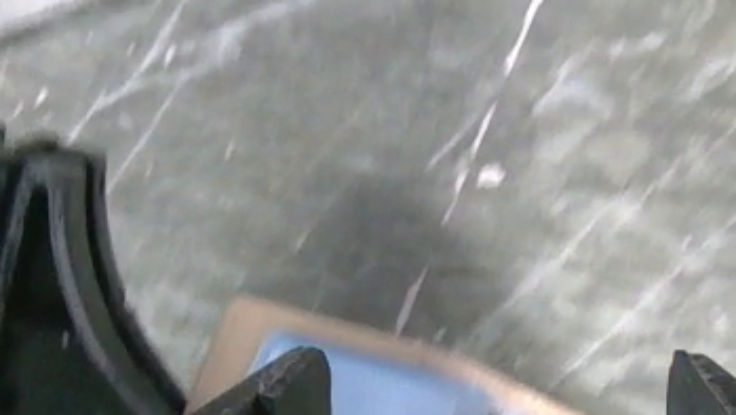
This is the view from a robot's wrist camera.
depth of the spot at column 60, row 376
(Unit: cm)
23.2cm

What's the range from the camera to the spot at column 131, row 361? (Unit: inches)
9.5in

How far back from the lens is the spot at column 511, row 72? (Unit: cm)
29.6cm

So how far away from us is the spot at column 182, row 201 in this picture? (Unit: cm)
36.0cm

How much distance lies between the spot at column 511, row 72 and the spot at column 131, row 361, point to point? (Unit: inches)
5.7in

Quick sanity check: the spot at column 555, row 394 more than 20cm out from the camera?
yes

